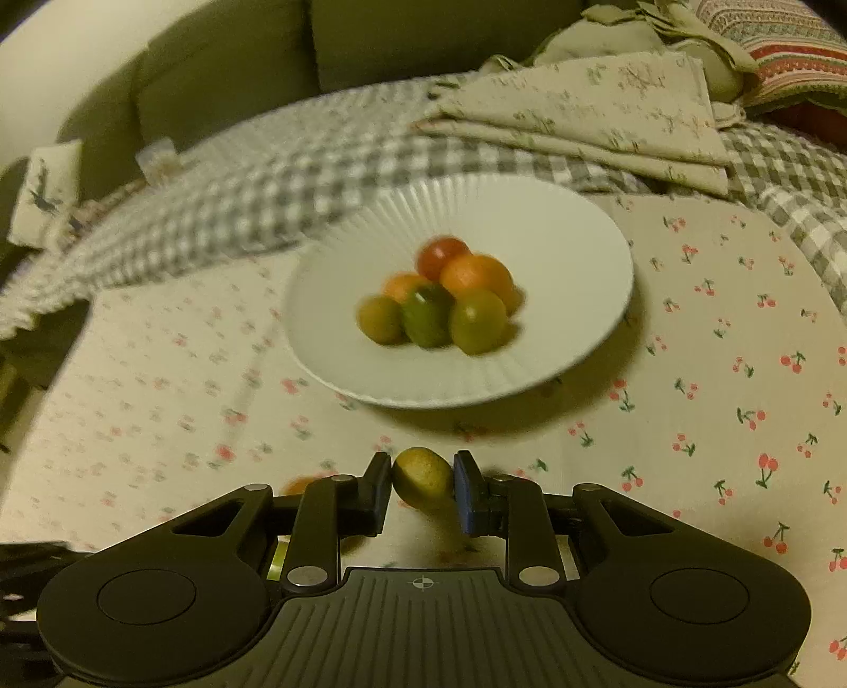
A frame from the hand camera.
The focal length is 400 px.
Does the part of the cherry-print cloth located at (710,409) lie within pixel columns 0 to width / 2?
No.
Turning the picture 90 degrees anticlockwise into portrait, which half would hold the white ribbed plate located at (562,249), the bottom or top?
Top.
